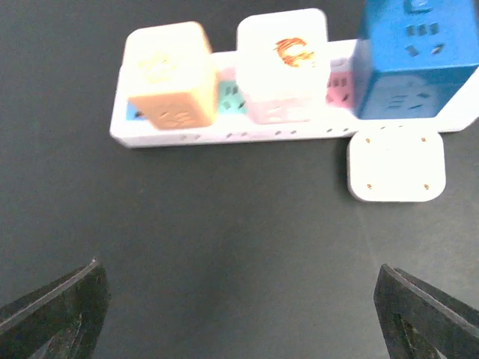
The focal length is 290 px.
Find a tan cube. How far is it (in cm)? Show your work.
Position in the image: (168, 66)
Edges: (163, 25), (178, 128)
Size in pixels = √((178 − 163)² + (128 − 25)²) = 104 px
True size ≈ 7.5 cm
Distance = focal length × true size ÷ size in pixels = 290 × 7.5 ÷ 104 = 20.9 cm
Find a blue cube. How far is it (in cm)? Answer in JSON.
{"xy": [416, 55], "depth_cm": 16.8}
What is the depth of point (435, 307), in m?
0.067
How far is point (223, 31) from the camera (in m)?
0.308
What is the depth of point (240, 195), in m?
0.253
